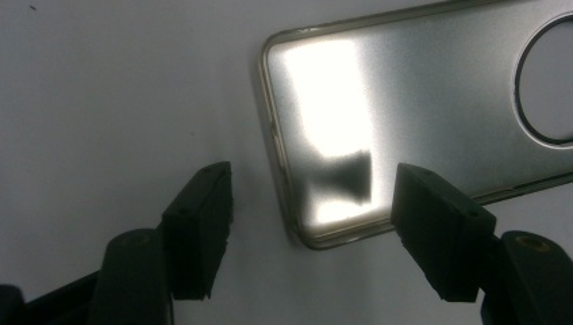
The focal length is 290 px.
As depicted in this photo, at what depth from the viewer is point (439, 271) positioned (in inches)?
2.82

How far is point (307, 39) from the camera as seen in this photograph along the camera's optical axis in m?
0.11

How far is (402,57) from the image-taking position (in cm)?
11.5

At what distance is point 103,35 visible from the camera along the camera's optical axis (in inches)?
3.84

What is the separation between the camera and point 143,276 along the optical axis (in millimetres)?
51

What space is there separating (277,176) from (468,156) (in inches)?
3.28

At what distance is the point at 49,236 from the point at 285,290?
0.09 meters

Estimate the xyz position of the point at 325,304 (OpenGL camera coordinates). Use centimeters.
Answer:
(1.7, -6.1, -12.6)

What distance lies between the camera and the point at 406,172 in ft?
0.29

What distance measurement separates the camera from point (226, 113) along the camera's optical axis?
0.354ft

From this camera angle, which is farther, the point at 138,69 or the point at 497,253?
the point at 138,69

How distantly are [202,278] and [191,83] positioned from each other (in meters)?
0.07

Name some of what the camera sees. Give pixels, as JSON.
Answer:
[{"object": "clear phone case", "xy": [407, 114]}]

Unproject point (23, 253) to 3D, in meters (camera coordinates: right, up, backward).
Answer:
(-0.094, -0.033, -0.105)

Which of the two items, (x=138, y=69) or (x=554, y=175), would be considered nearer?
(x=138, y=69)

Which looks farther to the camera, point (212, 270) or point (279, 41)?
point (279, 41)

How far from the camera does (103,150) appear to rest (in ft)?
0.34

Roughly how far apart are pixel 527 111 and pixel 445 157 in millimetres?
43
